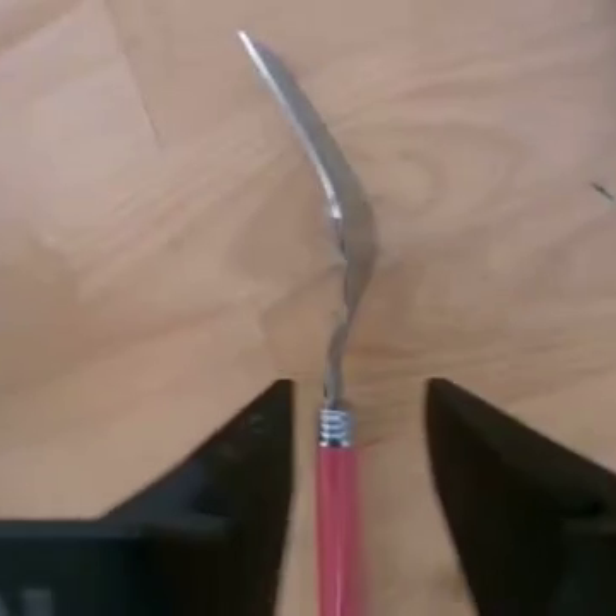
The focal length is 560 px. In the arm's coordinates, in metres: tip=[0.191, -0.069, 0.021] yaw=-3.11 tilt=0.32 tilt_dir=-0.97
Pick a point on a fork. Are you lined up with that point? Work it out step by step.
Fork: pixel (337, 430)
Spot straight below the gripper: (369, 370)
Offset right in the image ≈ -0.007 m
Offset up in the image ≈ -0.015 m
Image right, in the arm's axes = (cos(yaw), sin(yaw)) = (cos(-3.11), sin(-3.11)) = (-1.000, -0.032)
Image up, in the arm's axes = (-sin(yaw), cos(yaw)) = (0.032, -1.000)
Move = offset right · image right + offset up · image up = -0.007 · (-1.000, -0.032) + (-0.015) · (0.032, -1.000) = (0.007, 0.015) m
Target = tip + move = (0.191, -0.069) + (0.007, 0.015) = (0.198, -0.054) m
Length of the move = √(0.007² + 0.015²) = 0.017 m
Lined up (within 0.02 m)? 0.017 < 0.02, so yes
